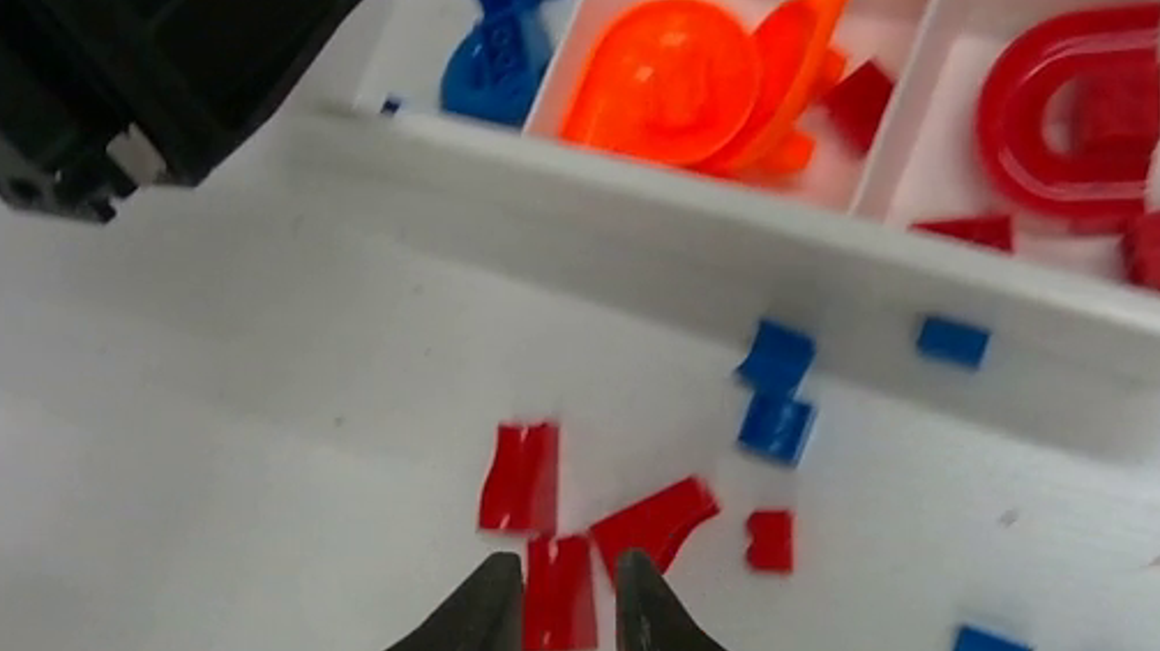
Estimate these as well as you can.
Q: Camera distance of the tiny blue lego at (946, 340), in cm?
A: 22.0 centimetres.
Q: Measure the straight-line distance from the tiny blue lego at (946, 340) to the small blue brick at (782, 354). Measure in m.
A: 0.041 metres.
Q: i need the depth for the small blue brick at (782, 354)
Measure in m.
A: 0.239 metres.
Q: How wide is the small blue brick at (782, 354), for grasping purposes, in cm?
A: 1.5 centimetres.
